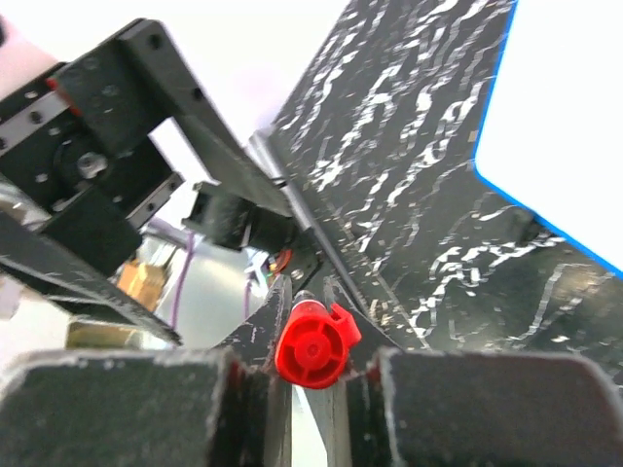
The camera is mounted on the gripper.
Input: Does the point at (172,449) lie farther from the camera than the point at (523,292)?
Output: Nope.
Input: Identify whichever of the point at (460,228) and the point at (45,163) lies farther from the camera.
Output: point at (460,228)
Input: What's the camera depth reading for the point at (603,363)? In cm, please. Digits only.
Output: 25.1
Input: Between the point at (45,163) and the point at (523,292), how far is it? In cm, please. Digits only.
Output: 33.3
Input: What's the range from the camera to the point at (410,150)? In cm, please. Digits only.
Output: 44.0
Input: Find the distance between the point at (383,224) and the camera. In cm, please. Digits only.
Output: 44.0
